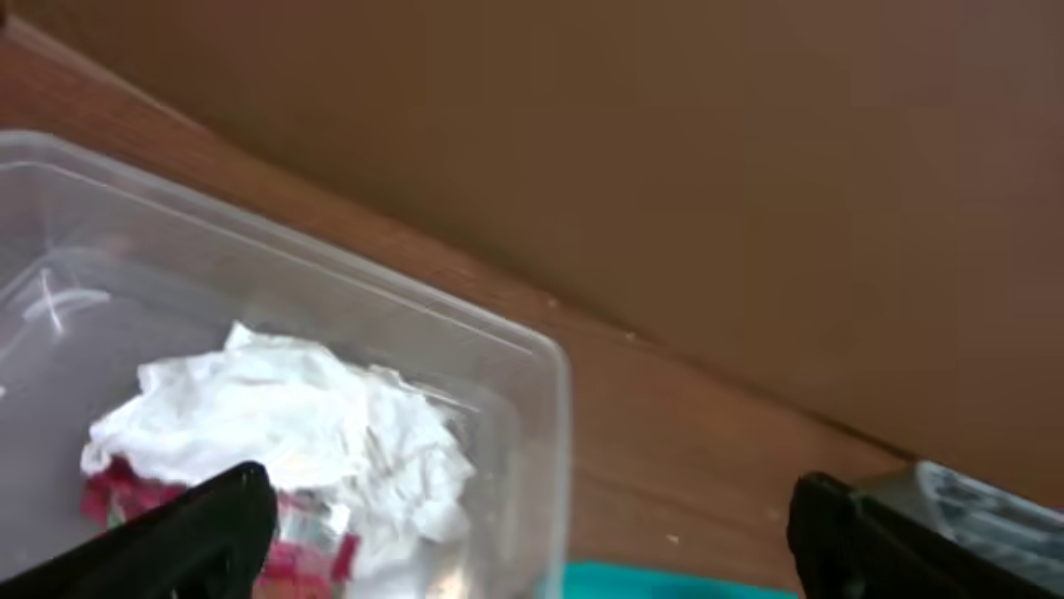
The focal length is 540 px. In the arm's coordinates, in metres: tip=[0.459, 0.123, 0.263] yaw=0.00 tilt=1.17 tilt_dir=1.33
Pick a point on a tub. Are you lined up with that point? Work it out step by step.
Tub: at (549, 435)
Where the gripper would land if it went straight down: below the image
Gap right in the image ≈ 0.115 m
Gap up in the image ≈ 0.102 m
Image right, in the arm's axes = (cos(yaw), sin(yaw)) = (cos(0.00), sin(0.00)) = (1.000, 0.000)
Image up, in the arm's axes = (-sin(yaw), cos(yaw)) = (0.000, 1.000)
Move = gap right * image right + gap up * image up = 0.115 * (1.000, 0.000) + 0.102 * (0.000, 1.000) = (0.115, 0.102) m
New position = tip + move = (0.459, 0.123) + (0.115, 0.102) = (0.574, 0.225) m
Length of the move = sqrt(0.115^2 + 0.102^2) = 0.154 m
Lined up (within 0.02 m)? 0.154 >= 0.02, so no
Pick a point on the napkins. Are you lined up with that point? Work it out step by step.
Napkins: at (300, 423)
Where the gripper would land if it went straight down: below the image
Gap right in the image ≈ -0.018 m
Gap up in the image ≈ 0.099 m
Image right, in the arm's axes = (cos(yaw), sin(yaw)) = (cos(0.00), sin(0.00)) = (1.000, 0.000)
Image up, in the arm's axes = (-sin(yaw), cos(yaw)) = (0.000, 1.000)
Move = gap right * image right + gap up * image up = -0.018 * (1.000, 0.000) + 0.099 * (0.000, 1.000) = (-0.018, 0.099) m
New position = tip + move = (0.459, 0.123) + (-0.018, 0.099) = (0.441, 0.222) m
Length of the move = sqrt((-0.018)^2 + 0.099^2) = 0.101 m
Lined up (within 0.02 m)? 0.101 >= 0.02, so no
